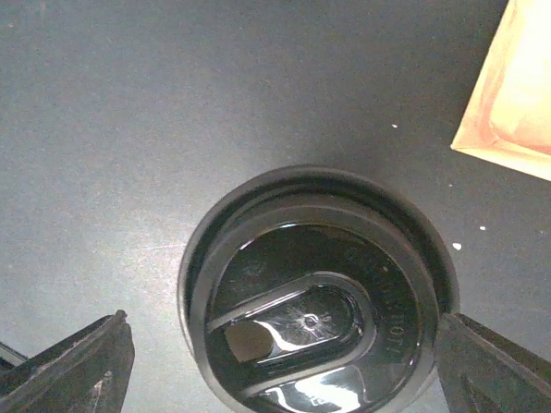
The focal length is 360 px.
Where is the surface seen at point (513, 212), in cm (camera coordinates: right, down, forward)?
(13.6, 0.3, 20.6)

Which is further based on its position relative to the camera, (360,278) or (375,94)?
(375,94)

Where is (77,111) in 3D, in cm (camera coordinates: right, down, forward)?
(-12.6, -6.1, 22.8)

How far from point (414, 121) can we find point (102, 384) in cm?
19.4

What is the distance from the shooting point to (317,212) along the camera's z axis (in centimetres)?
9.8

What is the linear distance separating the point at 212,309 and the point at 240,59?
0.159m

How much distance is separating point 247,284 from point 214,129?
0.451 feet

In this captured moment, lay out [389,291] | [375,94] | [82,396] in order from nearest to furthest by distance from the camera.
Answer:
[82,396], [389,291], [375,94]

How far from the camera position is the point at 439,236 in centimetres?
20.9

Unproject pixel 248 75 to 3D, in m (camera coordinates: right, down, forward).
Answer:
(-0.016, -0.077, 0.212)

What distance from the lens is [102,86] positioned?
0.733ft

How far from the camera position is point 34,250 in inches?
9.67

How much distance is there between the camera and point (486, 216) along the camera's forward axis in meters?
0.208

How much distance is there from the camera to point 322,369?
0.104m

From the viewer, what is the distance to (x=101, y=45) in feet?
0.721

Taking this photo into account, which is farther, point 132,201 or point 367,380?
point 132,201

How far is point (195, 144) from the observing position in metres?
0.222

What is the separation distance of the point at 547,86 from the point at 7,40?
293 mm

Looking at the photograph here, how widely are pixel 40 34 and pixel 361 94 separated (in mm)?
202

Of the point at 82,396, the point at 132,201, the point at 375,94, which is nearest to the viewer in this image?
the point at 82,396

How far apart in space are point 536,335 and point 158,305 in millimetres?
236

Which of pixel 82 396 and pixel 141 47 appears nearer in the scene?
pixel 82 396

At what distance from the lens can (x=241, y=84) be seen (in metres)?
0.214
